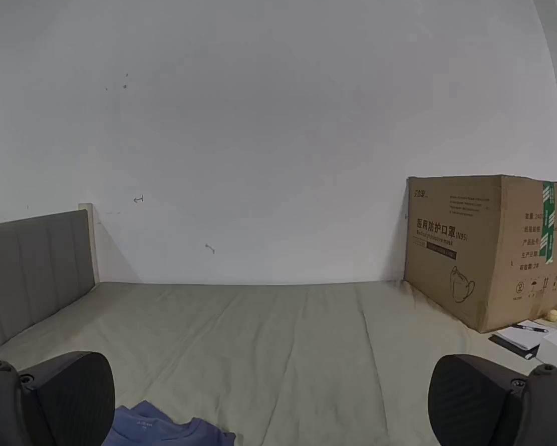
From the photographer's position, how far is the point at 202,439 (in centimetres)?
35.8

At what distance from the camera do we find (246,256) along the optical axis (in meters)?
1.25

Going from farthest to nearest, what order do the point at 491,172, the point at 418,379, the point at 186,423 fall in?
the point at 491,172 → the point at 418,379 → the point at 186,423

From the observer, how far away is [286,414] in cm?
46.8

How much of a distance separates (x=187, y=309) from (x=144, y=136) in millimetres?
784

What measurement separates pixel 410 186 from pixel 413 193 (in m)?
0.05

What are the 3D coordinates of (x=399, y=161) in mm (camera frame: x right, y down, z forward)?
(571, -290, 1247)

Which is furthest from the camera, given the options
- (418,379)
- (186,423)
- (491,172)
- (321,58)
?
(491,172)

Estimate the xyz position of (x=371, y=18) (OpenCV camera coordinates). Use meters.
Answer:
(0.474, -1.026, 1.146)

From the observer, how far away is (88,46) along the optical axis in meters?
1.06

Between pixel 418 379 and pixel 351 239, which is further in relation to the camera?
pixel 351 239

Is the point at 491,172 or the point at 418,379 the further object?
the point at 491,172

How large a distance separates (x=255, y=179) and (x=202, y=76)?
532 millimetres

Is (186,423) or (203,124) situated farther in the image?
(203,124)

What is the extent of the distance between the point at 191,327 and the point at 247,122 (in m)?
0.86

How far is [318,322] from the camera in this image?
0.87 meters

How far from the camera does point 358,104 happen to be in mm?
1201

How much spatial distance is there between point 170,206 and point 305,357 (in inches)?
34.28

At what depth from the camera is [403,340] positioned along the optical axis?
2.401ft

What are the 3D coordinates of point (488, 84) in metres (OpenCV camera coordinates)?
(1.211, -0.786, 1.218)

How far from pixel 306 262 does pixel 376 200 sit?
43.3 centimetres

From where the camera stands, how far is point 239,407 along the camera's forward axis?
486mm

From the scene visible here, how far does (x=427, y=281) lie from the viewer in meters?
1.08
